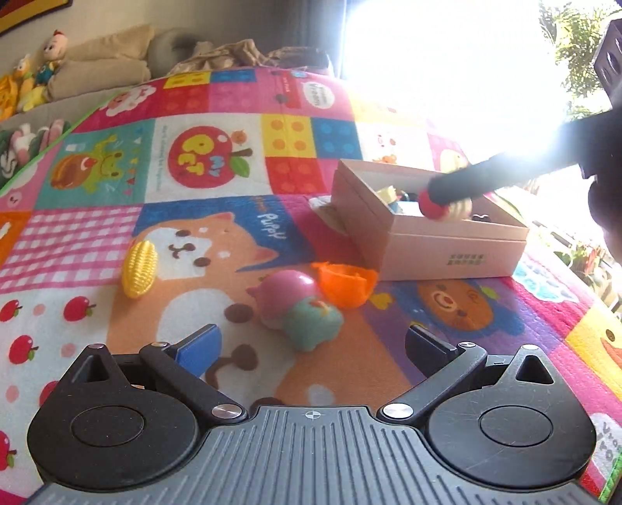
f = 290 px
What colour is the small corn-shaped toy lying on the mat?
Yellow.
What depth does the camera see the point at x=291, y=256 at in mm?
~296 mm.
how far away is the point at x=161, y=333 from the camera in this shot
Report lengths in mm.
~187 mm.
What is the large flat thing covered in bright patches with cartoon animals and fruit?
It is a colourful play mat.
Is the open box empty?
No, it has things inside.
